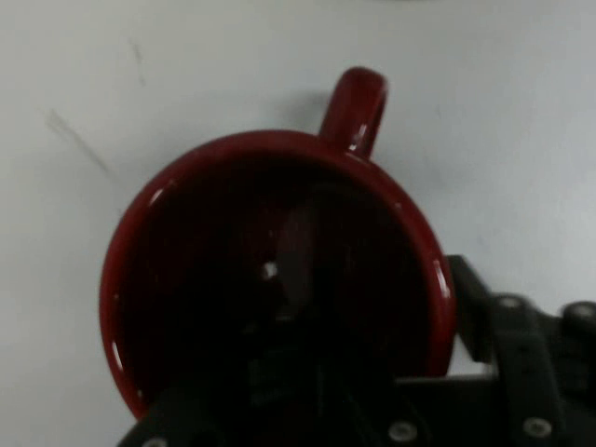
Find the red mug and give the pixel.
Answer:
(280, 270)

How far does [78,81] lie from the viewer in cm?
23.9

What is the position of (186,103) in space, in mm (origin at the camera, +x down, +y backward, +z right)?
(-49, -234, -46)

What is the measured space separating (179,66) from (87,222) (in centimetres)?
7.8

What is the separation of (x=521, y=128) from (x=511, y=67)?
0.024 meters

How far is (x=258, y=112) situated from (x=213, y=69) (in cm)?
2.5

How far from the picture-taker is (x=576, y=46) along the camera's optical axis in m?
0.214

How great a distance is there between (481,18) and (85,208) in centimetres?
18.0

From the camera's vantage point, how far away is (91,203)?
9.62 inches

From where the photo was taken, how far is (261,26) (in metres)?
0.231

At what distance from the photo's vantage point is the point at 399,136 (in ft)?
0.743

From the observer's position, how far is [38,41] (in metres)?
0.240

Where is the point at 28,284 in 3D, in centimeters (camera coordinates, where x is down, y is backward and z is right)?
(2.8, -25.3, -12.0)

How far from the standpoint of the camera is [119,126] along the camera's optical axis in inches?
9.41

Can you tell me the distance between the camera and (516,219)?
225 mm
